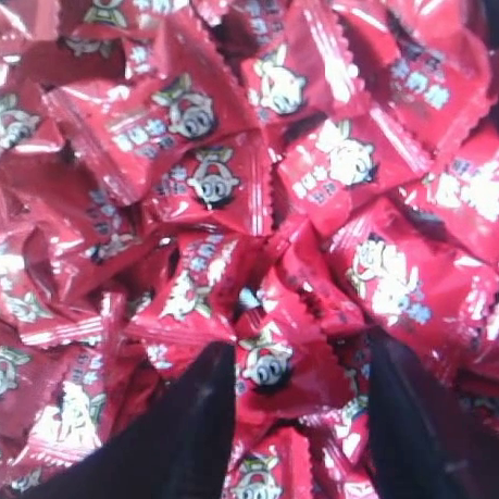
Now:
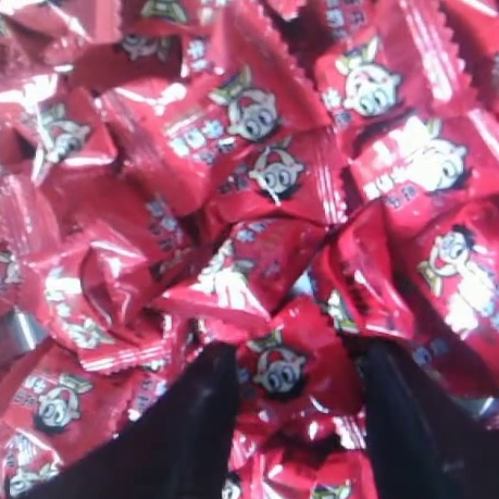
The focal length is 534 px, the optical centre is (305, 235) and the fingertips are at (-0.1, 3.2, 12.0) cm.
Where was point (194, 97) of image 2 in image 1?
[137, 98]
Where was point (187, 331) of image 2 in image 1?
[123, 309]
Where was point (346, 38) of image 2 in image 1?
[266, 45]
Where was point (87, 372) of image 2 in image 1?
[26, 346]
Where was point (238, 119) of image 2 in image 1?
[178, 119]
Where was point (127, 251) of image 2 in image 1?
[68, 232]
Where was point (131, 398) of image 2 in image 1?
[67, 371]
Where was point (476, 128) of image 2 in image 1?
[380, 128]
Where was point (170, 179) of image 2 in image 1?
[113, 172]
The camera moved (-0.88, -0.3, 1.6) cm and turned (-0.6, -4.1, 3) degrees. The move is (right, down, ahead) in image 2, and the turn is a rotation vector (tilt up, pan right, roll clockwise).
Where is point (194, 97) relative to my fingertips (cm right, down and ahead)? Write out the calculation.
In image 1: (137, 98)
Lens distortion: small
Without the rotation = (137, 98) rotated by (0.6, 4.1, -3) degrees = (171, 103)
Parallax in x = 171 - 194 = -23 px
Pixels from centre = 171 - 305 = -134 px
Depth = (focal length × move right - pixels from centre × move ahead) / parallax = (534 × (-0.88) - (-134) × 1.6) / (-23) = (-469.92 - (-214.4)) / (-23) = -255.52 / (-23) = 11.1 cm
Right of the camera = (x - centre x) × depth / focal length = (194 - 305) × 11.1 / 534 = -2.3 cm
Down from the camera = (y - centre y) × depth / focal length = (97 - 235) × 11.1 / 534 = -2.9 cm
From the fingertips = (right, down, depth) - fingertips = (-2.3, -2.9, 11.1) - (-0.1, 3.2, 12.0) = (-2.2, -6.1, -0.9) cm
Between the fingers? no
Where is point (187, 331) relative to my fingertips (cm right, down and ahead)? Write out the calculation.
In image 1: (123, 309)
Lens distortion: small
Without the rotation = (123, 309) rotated by (0.6, 4.1, -3) degrees = (169, 310)
Parallax in y = 310 - 331 = -21 px
Pixels from centre = 310 - 235 = 75 px
Depth = (focal length × move down - pixels from centre × move ahead) / parallax = (534 × (-0.3) - 75 × 1.6) / (-21) = (-160.2 - 120) / (-21) = -280.2 / (-21) = 13.3 cm
Right of the camera = (x - centre x) × depth / focal length = (187 - 305) × 13.3 / 534 = -2.9 cm
Down from the camera = (y - centre y) × depth / focal length = (331 - 235) × 13.3 / 534 = 2.4 cm
From the fingertips = (right, down, depth) - fingertips = (-2.9, 2.4, 13.3) - (-0.1, 3.2, 12.0) = (-2.8, -0.8, 1.3) cm
Between the fingers? no
